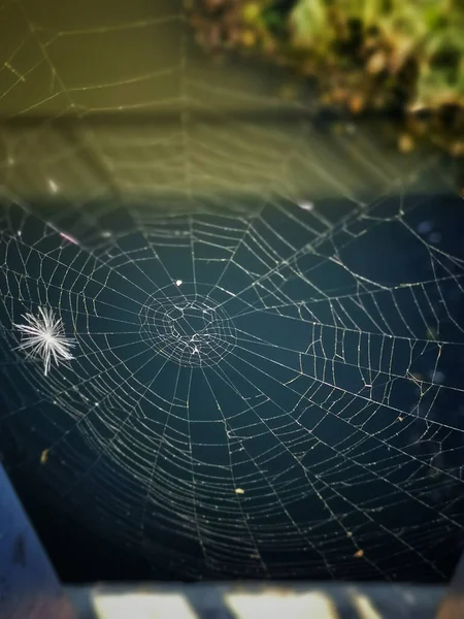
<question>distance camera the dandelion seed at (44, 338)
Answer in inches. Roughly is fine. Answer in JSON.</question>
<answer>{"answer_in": 8}</answer>
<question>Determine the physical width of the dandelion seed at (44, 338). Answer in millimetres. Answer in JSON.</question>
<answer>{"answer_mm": 20}</answer>
